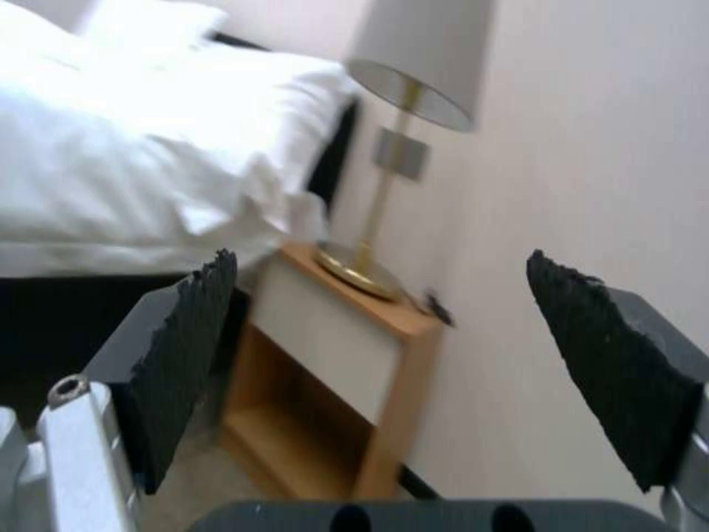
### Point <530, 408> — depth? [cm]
94.4 cm.

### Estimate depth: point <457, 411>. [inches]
I'd say 40.6 in.

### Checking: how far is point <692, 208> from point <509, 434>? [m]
Approximately 0.580 m.

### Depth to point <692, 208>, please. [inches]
About 32.0 in from the camera.

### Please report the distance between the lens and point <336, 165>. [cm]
About 123.9 cm.

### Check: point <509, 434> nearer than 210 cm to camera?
Yes.

